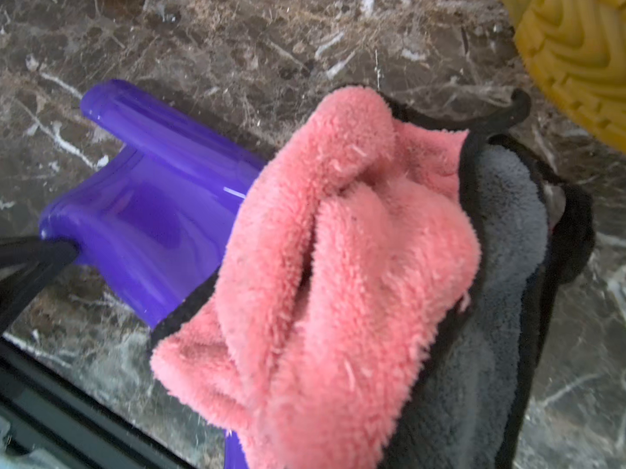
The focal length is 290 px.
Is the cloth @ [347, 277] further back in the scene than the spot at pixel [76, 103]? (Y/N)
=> N
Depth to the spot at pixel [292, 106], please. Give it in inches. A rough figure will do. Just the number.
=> 8
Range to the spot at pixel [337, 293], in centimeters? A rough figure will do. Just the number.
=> 7
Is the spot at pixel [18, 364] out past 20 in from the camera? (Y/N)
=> N
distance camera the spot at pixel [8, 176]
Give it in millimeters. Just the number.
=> 295
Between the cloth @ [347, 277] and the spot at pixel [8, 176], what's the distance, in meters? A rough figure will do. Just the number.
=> 0.37
